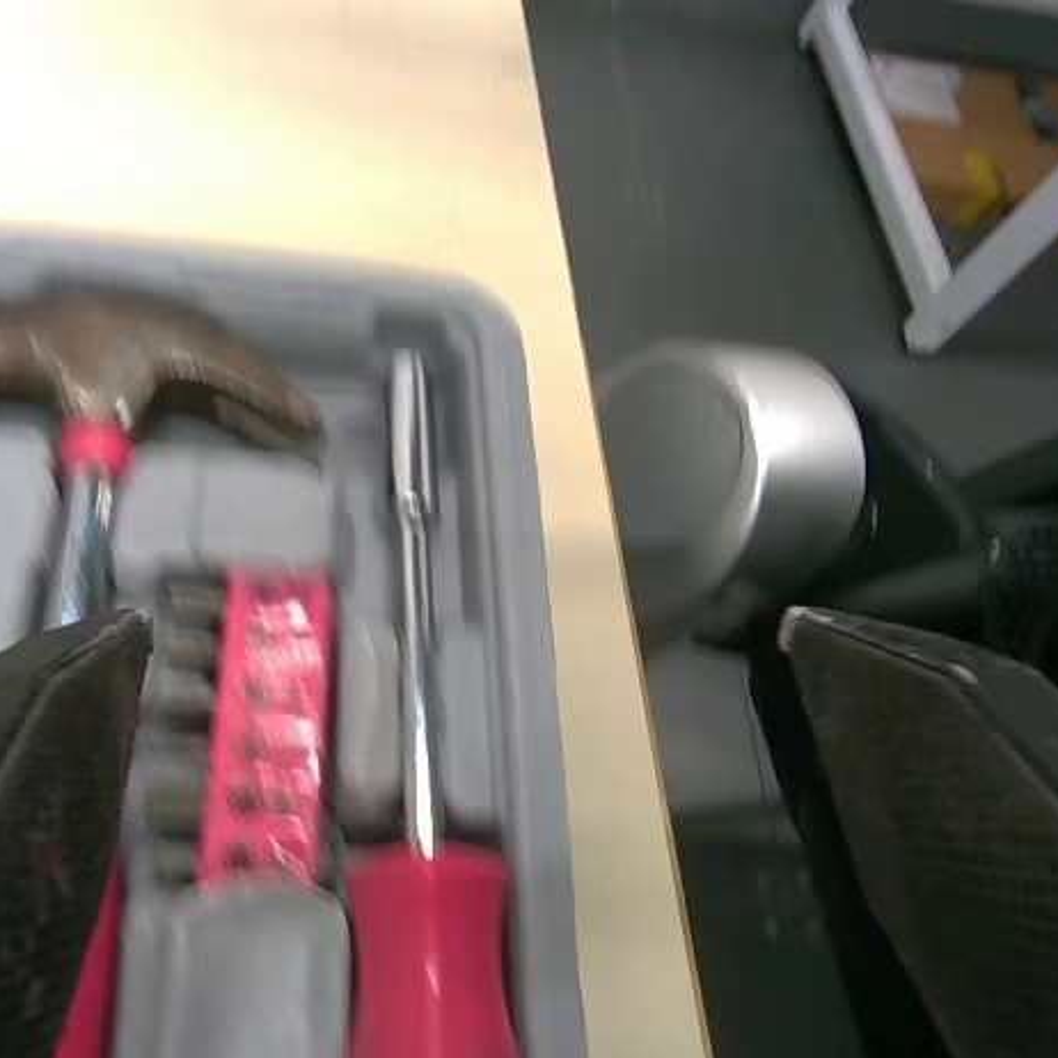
Any idea how wide the pink bit holder is?
Answer:
About 17 mm
What distance separates the red-handled screwdriver from the pink bit holder?
Answer:
About 42 mm
From the camera, how far is the pink bit holder?
Answer:
About 129 mm
What's the distance from my viewpoint to the red-handled screwdriver?
Answer:
About 111 mm
How long does the pink bit holder measure from end to end?
Answer:
About 44 mm
